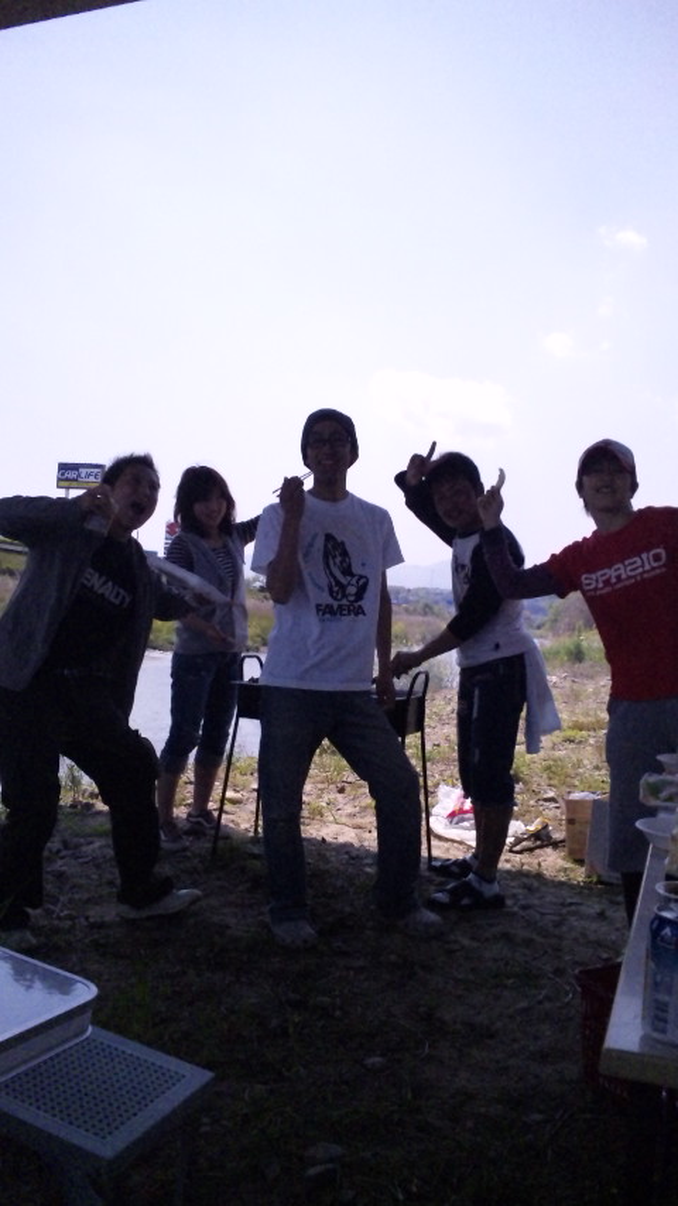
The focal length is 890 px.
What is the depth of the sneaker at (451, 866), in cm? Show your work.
Edge pixels: (428, 869), (475, 864)
True span across the view ≈ 18.9 cm
Span in the image = √((475 - 428)² + (869 - 864)²) = 47 px
Depth = focal length × true span / span in the image = 890 × 18.9 / 47 = 357.9 cm
